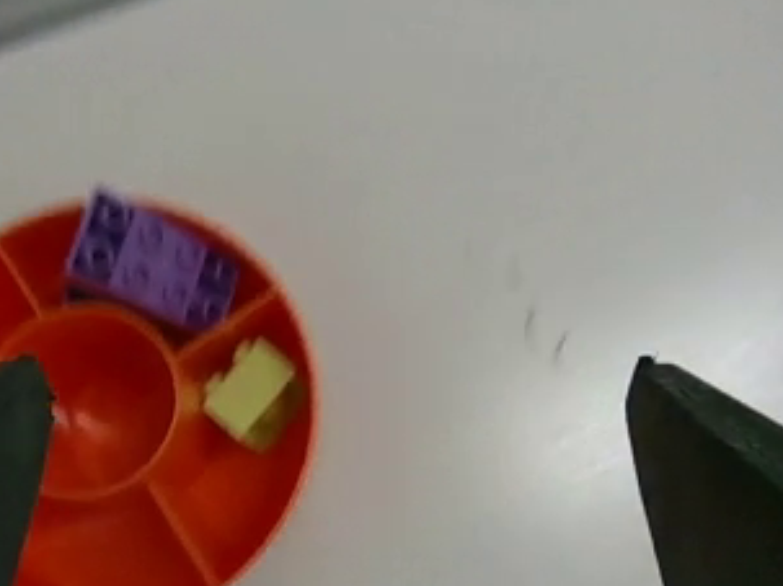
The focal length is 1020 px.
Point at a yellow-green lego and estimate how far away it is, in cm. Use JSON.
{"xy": [251, 401], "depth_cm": 36.6}
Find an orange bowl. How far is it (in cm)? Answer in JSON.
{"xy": [102, 530], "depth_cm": 39.8}
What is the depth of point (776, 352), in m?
0.450
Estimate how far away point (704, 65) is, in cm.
48.4
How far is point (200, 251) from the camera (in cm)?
36.8
